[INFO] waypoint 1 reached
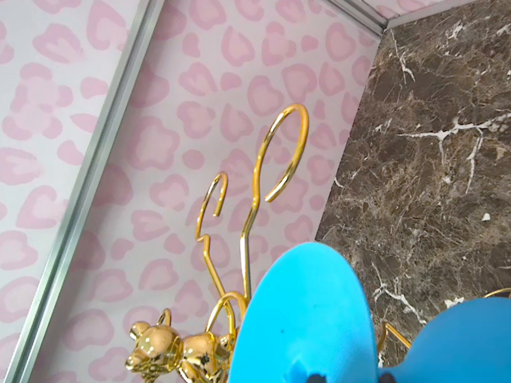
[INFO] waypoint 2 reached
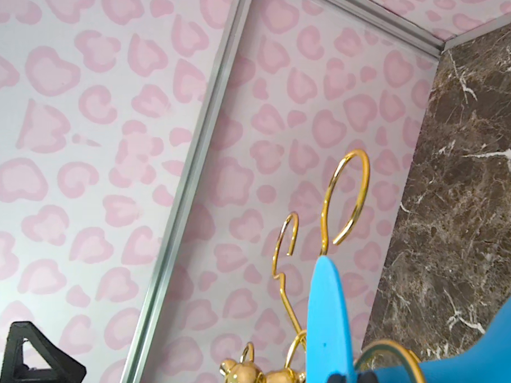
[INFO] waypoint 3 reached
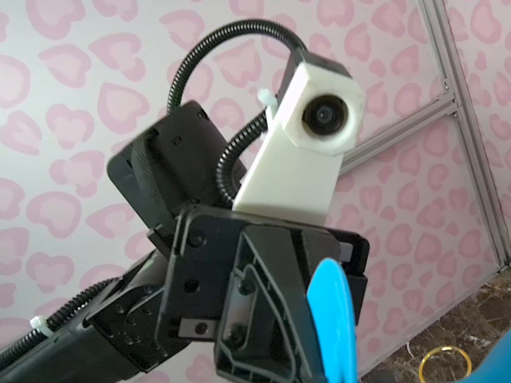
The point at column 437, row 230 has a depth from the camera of 0.79 metres.
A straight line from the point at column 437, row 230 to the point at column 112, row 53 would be 0.70 metres long.
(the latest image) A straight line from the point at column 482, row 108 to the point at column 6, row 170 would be 0.83 metres long.
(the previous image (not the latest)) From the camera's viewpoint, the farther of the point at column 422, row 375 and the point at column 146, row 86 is the point at column 146, row 86.
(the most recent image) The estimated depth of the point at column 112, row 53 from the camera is 0.66 metres.
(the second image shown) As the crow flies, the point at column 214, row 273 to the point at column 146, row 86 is 0.33 metres.
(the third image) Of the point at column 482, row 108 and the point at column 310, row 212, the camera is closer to the point at column 310, row 212.
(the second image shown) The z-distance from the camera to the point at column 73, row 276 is 0.73 metres.
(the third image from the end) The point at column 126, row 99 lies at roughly 0.65 metres from the camera.
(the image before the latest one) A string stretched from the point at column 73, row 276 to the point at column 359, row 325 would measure 0.54 metres.
